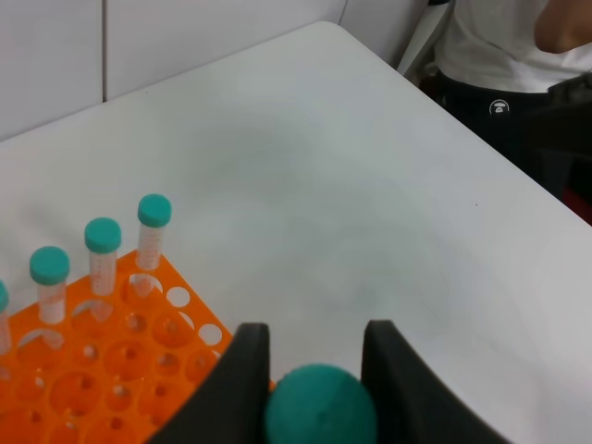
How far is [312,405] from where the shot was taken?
0.308 ft

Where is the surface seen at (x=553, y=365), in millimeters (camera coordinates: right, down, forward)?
(194, 109, 435)

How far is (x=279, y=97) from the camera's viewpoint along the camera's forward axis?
559 millimetres

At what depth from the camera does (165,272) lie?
33.5 cm

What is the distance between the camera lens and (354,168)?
522 millimetres

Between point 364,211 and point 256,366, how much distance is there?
39.8 cm

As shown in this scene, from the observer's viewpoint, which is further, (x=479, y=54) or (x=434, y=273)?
(x=479, y=54)

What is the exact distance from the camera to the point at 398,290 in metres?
0.45

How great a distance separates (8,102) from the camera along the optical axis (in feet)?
1.34

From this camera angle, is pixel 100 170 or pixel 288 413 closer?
pixel 288 413

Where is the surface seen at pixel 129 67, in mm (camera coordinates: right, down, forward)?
(-144, -130, 472)

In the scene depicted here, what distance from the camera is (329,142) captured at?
1.756 feet

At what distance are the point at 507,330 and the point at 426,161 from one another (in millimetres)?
186

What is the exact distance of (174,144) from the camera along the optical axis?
0.48 meters

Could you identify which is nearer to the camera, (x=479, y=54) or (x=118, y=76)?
(x=118, y=76)

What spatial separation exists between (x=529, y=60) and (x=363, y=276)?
0.43 metres

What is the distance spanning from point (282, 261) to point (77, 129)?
0.20m
